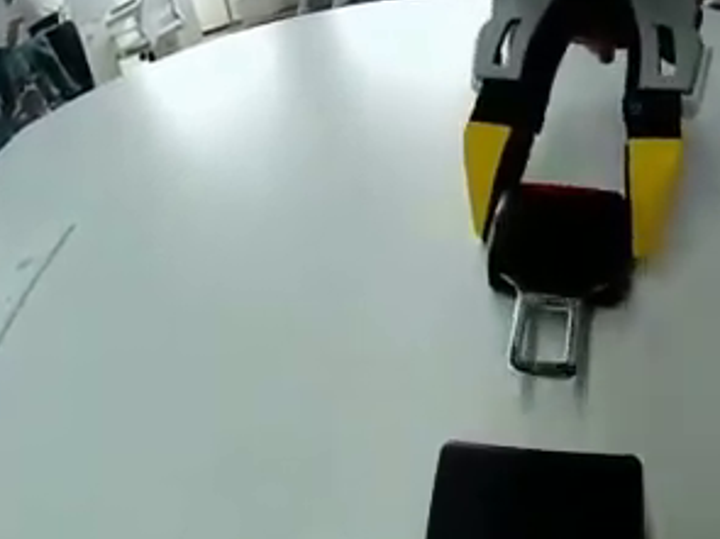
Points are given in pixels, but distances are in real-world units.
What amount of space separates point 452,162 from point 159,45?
3818mm

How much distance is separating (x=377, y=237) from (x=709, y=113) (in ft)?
0.742

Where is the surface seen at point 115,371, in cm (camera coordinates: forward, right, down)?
(21.7, -11.5, 3.8)

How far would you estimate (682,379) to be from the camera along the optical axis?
14.1 cm

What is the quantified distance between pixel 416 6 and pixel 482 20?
126 mm

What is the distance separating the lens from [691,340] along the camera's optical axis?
0.150m

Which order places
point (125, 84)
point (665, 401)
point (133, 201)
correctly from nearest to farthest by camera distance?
point (665, 401) → point (133, 201) → point (125, 84)

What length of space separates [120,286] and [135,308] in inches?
1.13

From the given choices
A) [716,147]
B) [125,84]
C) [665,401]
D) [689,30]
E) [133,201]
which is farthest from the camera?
[125,84]

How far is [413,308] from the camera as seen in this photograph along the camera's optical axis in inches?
7.58

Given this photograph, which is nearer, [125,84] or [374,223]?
[374,223]

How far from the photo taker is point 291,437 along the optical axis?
16.5cm

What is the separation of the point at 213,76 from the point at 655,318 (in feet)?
1.645

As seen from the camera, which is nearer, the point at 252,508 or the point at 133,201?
the point at 252,508

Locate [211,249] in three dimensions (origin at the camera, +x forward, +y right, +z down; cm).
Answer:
(26.0, -7.7, -1.3)

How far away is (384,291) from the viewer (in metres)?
0.203

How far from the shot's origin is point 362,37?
483mm

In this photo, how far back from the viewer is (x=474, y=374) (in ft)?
0.537

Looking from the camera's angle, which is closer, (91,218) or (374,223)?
(374,223)

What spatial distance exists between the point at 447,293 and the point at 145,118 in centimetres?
42.6

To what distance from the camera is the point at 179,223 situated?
0.958 ft

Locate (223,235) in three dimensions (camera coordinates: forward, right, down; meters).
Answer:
(0.266, -0.072, -0.020)

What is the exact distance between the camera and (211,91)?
0.476 metres
